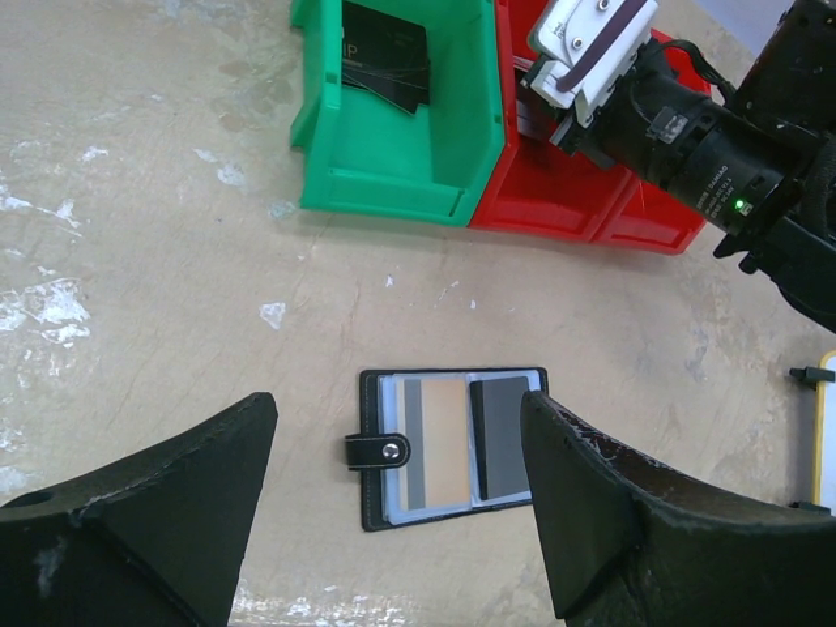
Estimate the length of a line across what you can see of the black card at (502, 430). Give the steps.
Actual span ≈ 8.4 cm
Edges: (498, 380), (509, 495)
Span in pixels = sqrt((509 - 498)^2 + (495 - 380)^2) = 116 px
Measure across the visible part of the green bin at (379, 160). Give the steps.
Actual span ≈ 12.6 cm
Edges: (299, 112), (500, 112)
Span in pixels = 500 - 299 = 201 px
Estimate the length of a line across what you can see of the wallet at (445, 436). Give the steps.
Actual span ≈ 10.1 cm
Edges: (445, 370), (447, 518)
Span in pixels = sqrt((447 - 445)^2 + (518 - 370)^2) = 148 px
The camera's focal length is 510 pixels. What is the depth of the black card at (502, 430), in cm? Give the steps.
Depth = focal length * actual span / span in pixels = 510 * 8.4 / 116 = 36.9 cm
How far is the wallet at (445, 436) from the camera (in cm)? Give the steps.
Depth = focal length * actual span / span in pixels = 510 * 10.1 / 148 = 34.8 cm
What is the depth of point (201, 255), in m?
0.30
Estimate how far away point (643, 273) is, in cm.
49.1
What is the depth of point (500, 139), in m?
0.32
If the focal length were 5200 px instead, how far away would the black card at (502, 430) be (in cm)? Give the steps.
Depth = focal length * actual span / span in pixels = 5200 * 8.4 / 116 = 376.6 cm
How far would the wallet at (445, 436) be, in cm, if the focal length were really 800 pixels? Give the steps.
Depth = focal length * actual span / span in pixels = 800 * 10.1 / 148 = 54.6 cm
